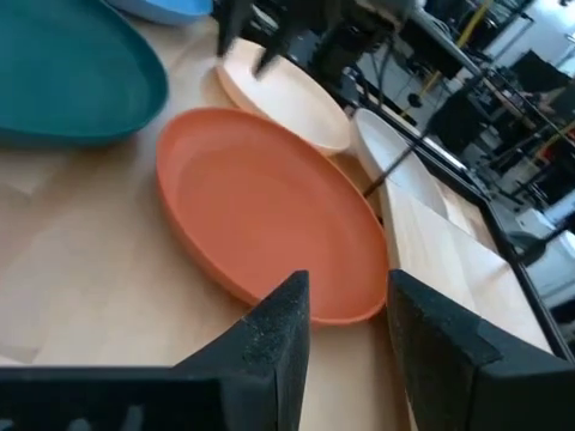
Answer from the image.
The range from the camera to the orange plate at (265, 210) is 30.9 centimetres.
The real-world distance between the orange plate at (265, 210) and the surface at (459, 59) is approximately 90.5 centimetres.
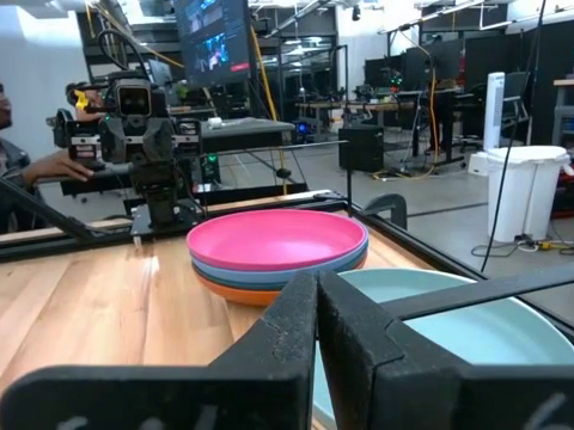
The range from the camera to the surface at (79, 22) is 468.2 centimetres.
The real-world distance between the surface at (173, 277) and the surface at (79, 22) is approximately 534.5 centimetres.
